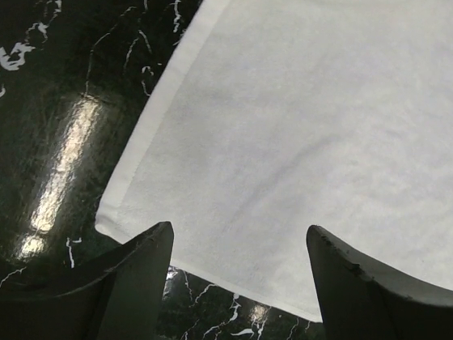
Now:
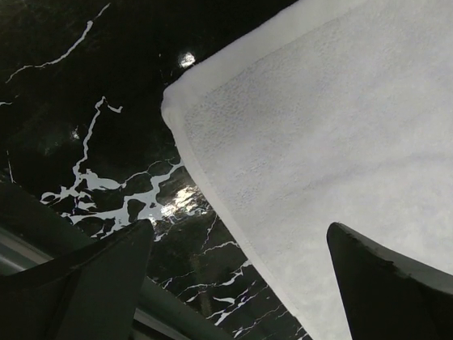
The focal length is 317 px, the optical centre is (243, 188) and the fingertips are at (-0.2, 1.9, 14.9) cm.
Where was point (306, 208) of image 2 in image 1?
[246, 233]
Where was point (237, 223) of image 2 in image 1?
[202, 270]
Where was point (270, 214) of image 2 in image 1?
[221, 251]
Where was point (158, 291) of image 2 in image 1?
out of view
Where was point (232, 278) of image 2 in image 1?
[234, 312]
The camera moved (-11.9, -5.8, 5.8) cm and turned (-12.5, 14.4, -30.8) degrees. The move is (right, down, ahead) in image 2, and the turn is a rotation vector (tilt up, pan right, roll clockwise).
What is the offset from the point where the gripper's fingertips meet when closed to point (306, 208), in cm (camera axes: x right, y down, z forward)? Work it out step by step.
In image 1: (246, 233)
Lens distortion: small
Without the rotation = (246, 233) rotated by (12.5, -14.4, 30.8) degrees = (163, 140)
Parallax in x = 163 - 306 = -143 px
Pixels from centre = 163 - 243 = -80 px
Depth = (focal length * move right - pixels from centre * move ahead) / parallax = (317 * (-11.9) - (-80) * 5.8) / (-143) = (-3772.3 - (-464)) / (-143) = -3308.3 / (-143) = 23.1 cm
Right of the camera = (x - centre x) * depth / focal length = (306 - 243) * 23.1 / 317 = 4.6 cm
Down from the camera = (y - centre y) * depth / focal length = (208 - 188) * 23.1 / 317 = 1.5 cm
Offset = (right, down, depth) - fingertips = (4.6, 1.5, 23.1) - (-0.2, 1.9, 14.9) = (4.8, -0.4, 8.2) cm
Between the fingers? no
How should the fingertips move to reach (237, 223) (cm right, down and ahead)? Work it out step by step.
In image 1: (202, 270)
Lens distortion: small
Without the rotation = (202, 270) rotated by (12.5, -14.4, 30.8) degrees = (101, 150)
Parallax in x = 101 - 237 = -136 px
Pixels from centre = 101 - 243 = -142 px
Depth = (focal length * move right - pixels from centre * move ahead) / parallax = (317 * (-11.9) - (-142) * 5.8) / (-136) = (-3772.3 - (-823.6)) / (-136) = -2948.7 / (-136) = 21.7 cm
Right of the camera = (x - centre x) * depth / focal length = (237 - 243) * 21.7 / 317 = -0.4 cm
Down from the camera = (y - centre y) * depth / focal length = (223 - 188) * 21.7 / 317 = 2.4 cm
Offset = (right, down, depth) - fingertips = (-0.4, 2.4, 21.7) - (-0.2, 1.9, 14.9) = (-0.2, 0.5, 6.8) cm
Between the fingers? no
